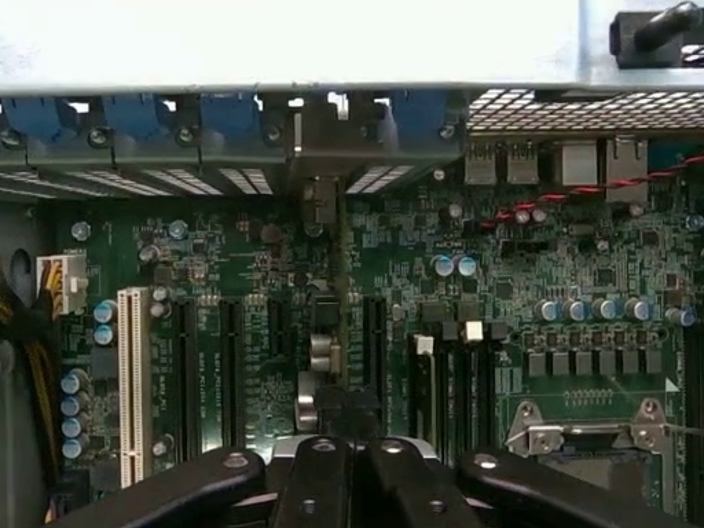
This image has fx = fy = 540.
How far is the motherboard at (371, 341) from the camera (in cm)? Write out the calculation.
True span ≈ 27.4 cm
Opposite edges: (61, 340), (684, 343)
Apparent span = √((684 − 61)² + (343 − 340)²) = 623 px
Depth = focal length × true span ÷ apparent span = 540 × 27.4 ÷ 623 = 23.7 cm
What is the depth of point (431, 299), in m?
0.236
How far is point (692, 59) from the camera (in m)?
0.089
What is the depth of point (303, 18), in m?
0.085
